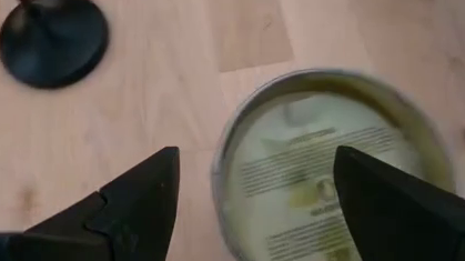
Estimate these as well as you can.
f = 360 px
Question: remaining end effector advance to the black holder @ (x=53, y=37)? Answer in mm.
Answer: Roughly 125 mm

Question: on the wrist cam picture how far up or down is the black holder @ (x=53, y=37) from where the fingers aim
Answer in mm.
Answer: 14 mm up

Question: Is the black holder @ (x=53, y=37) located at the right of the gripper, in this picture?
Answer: No

